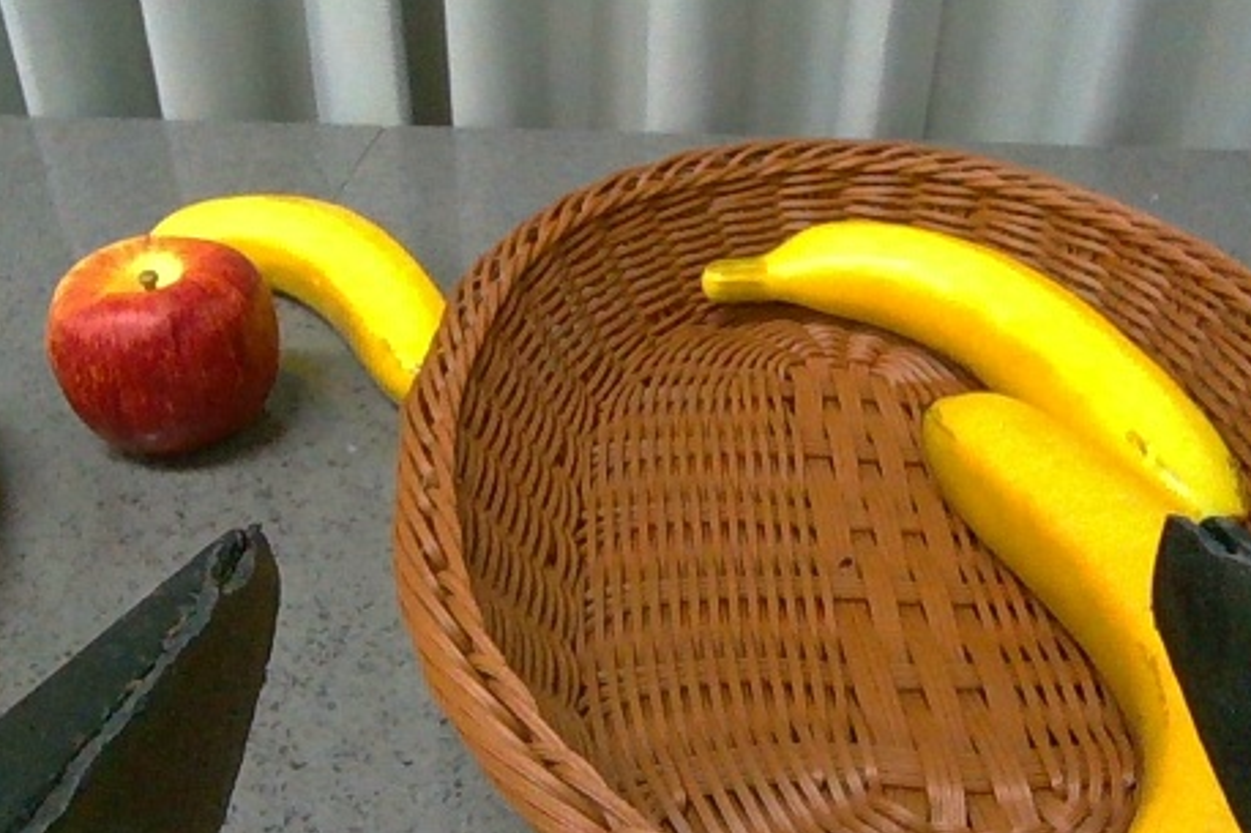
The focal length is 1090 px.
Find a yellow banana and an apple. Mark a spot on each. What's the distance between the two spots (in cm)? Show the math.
Yellow banana: at (1014, 326), depth: about 35.8 cm
Apple: at (159, 320), depth: about 34.4 cm
Gap across the image: about 27.6 cm
Depth gap = 35.8 - 34.4 = 1.4 cm
Straight-line distance = sqrt(gap across the image^2 + depth gap^2) = sqrt(27.6^2 + 1.4^2) = 27.6 cm
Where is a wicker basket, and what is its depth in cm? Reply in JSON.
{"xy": [717, 634], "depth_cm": 29.0}
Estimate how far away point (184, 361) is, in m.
0.347
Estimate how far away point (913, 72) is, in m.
0.644
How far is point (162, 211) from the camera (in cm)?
53.8
